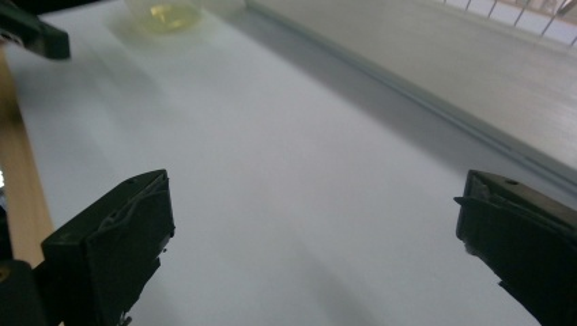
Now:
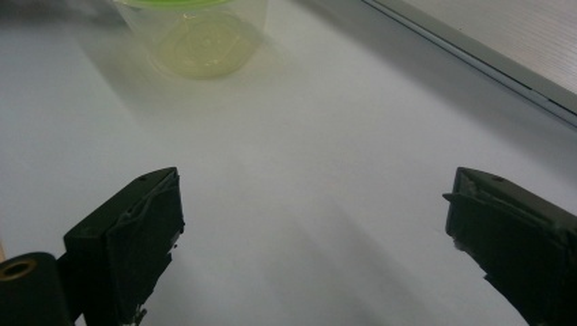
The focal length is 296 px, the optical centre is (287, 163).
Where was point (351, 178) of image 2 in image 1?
[357, 229]
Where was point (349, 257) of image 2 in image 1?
[356, 299]
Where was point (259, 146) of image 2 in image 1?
[278, 201]
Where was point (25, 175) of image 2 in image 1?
hidden
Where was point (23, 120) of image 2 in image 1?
[84, 180]
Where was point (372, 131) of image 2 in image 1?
[374, 187]
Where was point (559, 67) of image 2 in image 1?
[532, 130]
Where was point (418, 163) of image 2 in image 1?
[414, 215]
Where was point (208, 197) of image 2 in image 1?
[236, 246]
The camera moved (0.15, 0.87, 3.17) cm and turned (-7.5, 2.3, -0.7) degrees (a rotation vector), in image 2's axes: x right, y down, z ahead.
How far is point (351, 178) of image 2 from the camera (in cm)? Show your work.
Match in image 1: (357, 229)
Lens distortion: small
Without the rotation = (357, 229) rotated by (7.5, -2.3, 0.7) degrees = (343, 190)
Shift in y = 190 - 178 = 12 px
Pixels from centre = 190 - 163 = 27 px
Depth = (focal length * move down - pixels from centre * move ahead) / shift = (296 * 0.87 - 27 * 3.17) / 12 = (257.52 - 85.59) / 12 = 171.93 / 12 = 14.3 cm
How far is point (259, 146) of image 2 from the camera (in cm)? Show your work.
Match in image 1: (278, 201)
Lens distortion: small
Without the rotation = (278, 201) rotated by (7.5, -2.3, 0.7) degrees = (266, 162)
Shift in y = 162 - 146 = 16 px
Pixels from centre = 162 - 163 = -1 px
Depth = (focal length * move down - pixels from centre * move ahead) / shift = (296 * 0.87 - (-1) * 3.17) / 16 = (257.52 - (-3.17)) / 16 = 260.69 / 16 = 16.3 cm
